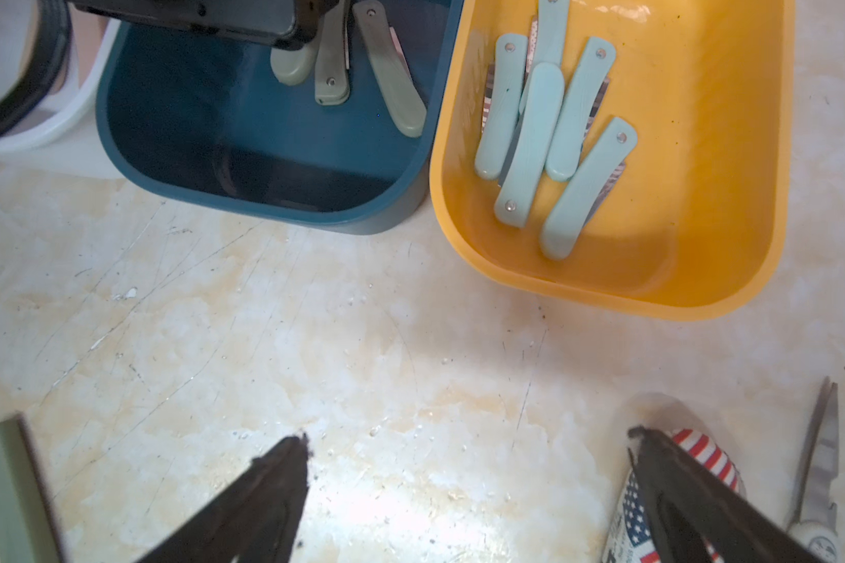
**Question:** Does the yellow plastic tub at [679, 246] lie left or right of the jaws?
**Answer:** From what I can see, right.

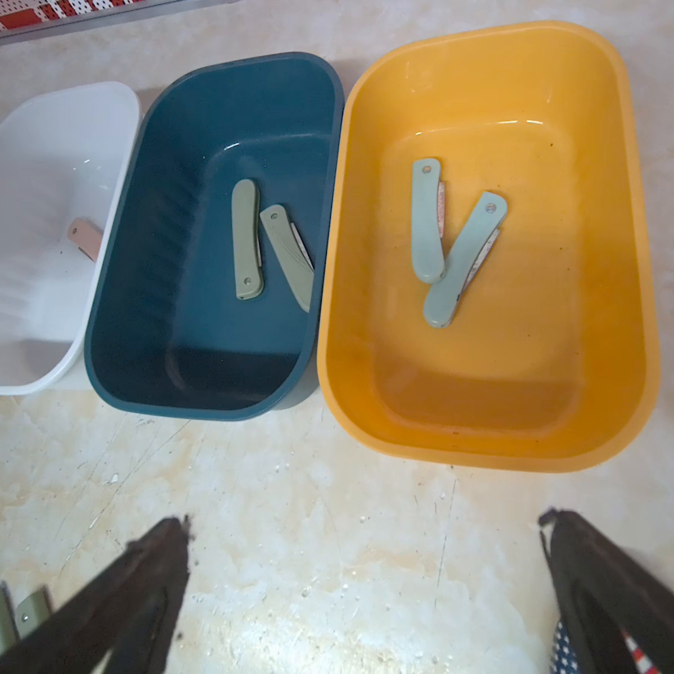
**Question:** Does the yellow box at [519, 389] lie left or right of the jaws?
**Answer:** From what I can see, right.

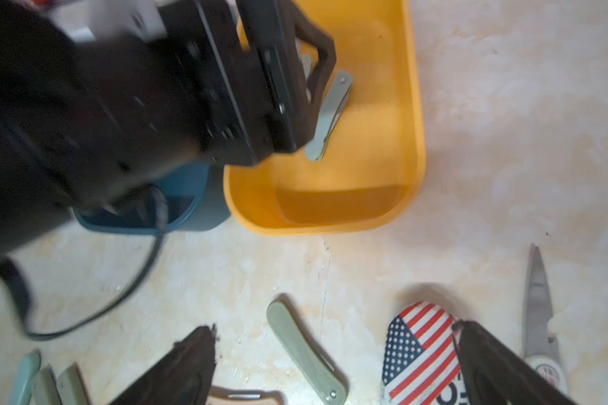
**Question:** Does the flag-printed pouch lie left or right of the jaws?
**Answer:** From what I can see, right.

